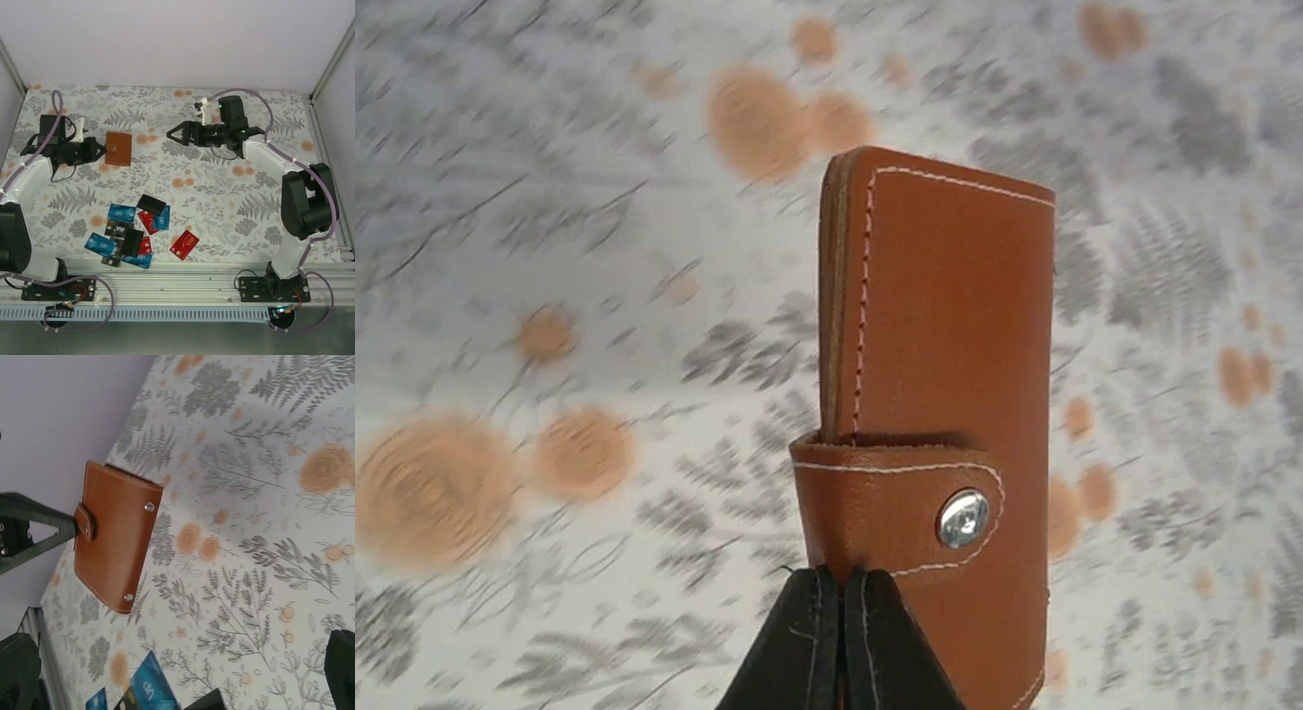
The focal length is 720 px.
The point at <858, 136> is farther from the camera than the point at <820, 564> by 0.21 m.
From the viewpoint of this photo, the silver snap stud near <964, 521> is 0.11 m away.
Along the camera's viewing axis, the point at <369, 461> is 0.19 m out.
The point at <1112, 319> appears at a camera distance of 0.40 m.
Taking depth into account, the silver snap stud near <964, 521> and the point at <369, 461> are 0.16 m apart.
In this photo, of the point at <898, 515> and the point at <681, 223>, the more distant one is the point at <681, 223>.
